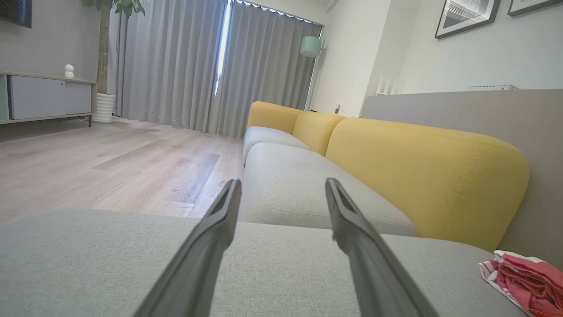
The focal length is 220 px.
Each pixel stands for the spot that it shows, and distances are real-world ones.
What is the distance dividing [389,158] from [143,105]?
353.8 centimetres

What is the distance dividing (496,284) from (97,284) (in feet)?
2.046

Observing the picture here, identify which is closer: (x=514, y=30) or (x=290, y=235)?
(x=290, y=235)

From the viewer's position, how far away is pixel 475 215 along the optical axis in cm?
67.7

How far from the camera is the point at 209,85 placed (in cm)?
333.7

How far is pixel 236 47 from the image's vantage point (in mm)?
3256

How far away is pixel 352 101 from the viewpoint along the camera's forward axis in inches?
81.21

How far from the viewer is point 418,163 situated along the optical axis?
0.823 metres

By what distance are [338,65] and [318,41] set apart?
2.164 ft

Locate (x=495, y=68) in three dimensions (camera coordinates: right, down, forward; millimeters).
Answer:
(1159, -542, 1101)

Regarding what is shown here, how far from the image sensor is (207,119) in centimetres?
346.0

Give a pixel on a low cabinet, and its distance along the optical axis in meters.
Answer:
[44, 97], 1.624 meters

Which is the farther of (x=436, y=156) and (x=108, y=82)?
(x=108, y=82)

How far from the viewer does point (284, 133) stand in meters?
2.372

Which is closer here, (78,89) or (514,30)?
(514,30)

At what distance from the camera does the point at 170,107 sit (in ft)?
10.882

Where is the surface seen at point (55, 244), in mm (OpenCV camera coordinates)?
(-307, 104, 277)

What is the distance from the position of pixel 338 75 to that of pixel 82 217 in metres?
2.623
